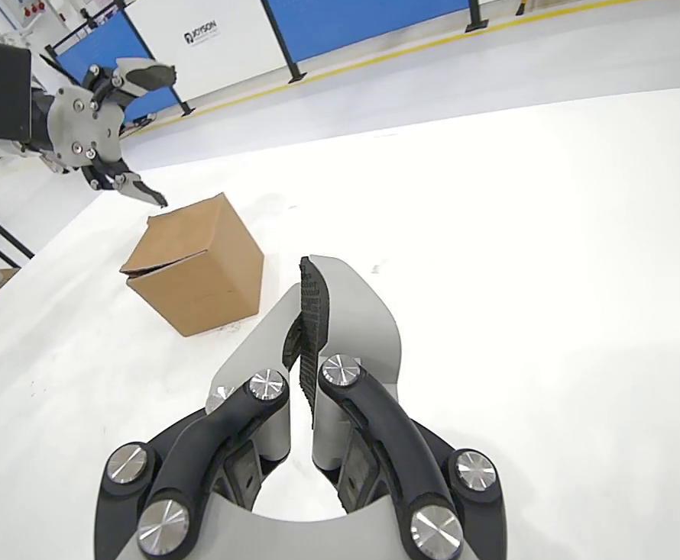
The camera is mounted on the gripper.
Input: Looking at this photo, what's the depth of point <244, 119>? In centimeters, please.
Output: 275.4 cm
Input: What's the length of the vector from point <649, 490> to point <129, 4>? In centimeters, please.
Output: 390.9 cm
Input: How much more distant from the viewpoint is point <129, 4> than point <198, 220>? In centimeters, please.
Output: 241.7 cm
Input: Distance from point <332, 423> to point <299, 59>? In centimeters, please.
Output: 327.3 cm
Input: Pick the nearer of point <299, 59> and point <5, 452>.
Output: point <5, 452>
